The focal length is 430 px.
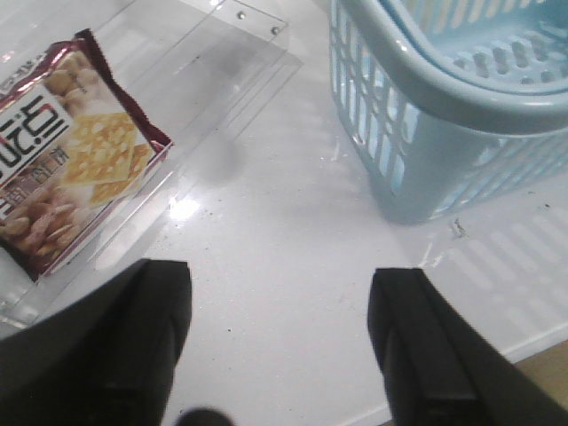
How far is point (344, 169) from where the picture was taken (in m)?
0.388

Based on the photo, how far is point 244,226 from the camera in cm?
36.5

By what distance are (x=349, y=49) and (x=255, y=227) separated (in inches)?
6.23

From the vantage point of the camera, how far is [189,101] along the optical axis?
0.437 meters

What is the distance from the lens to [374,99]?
11.75 inches

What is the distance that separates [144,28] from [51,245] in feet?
0.929

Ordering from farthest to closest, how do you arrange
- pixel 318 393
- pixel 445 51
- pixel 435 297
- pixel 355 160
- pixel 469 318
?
pixel 445 51 → pixel 355 160 → pixel 469 318 → pixel 318 393 → pixel 435 297

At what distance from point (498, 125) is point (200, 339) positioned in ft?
0.801

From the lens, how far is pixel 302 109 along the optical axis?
425 millimetres

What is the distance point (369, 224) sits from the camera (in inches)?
14.20

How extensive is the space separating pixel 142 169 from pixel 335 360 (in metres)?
0.218

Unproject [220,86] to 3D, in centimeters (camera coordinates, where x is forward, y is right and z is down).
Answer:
(44.6, -6.6, -10.9)

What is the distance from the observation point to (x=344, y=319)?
32.3 cm

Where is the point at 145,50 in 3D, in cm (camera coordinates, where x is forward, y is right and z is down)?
(47.8, -15.2, -15.6)

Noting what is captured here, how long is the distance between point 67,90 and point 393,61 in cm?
22.0

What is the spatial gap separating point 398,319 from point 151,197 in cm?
32.4

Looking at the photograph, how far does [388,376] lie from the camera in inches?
3.76

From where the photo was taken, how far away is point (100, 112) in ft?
1.056

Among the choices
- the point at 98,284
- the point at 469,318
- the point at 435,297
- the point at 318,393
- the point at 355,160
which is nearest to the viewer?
the point at 435,297

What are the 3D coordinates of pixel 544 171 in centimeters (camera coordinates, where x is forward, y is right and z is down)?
(34.5, 20.4, -1.7)

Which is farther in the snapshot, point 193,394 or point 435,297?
point 193,394

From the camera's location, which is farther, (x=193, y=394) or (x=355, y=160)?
(x=355, y=160)

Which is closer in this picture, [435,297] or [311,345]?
[435,297]
